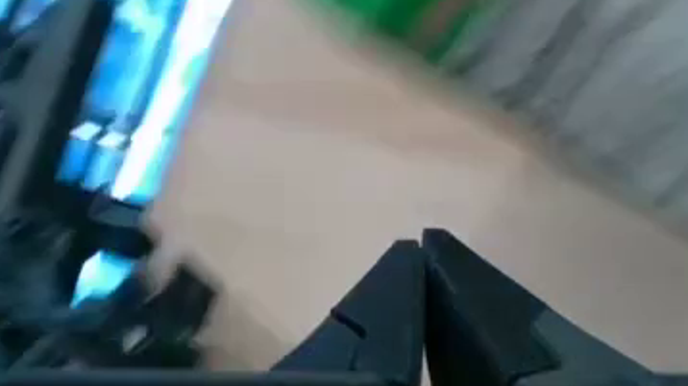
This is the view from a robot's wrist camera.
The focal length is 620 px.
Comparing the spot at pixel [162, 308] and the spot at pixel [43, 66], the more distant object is the spot at pixel [43, 66].
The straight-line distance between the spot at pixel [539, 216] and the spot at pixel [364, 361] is 14 centimetres.
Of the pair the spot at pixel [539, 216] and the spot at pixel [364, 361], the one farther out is the spot at pixel [539, 216].
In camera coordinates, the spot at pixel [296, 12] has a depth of 35 centimetres.
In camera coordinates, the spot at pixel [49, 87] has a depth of 96 centimetres.
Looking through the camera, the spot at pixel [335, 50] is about 31 centimetres away.
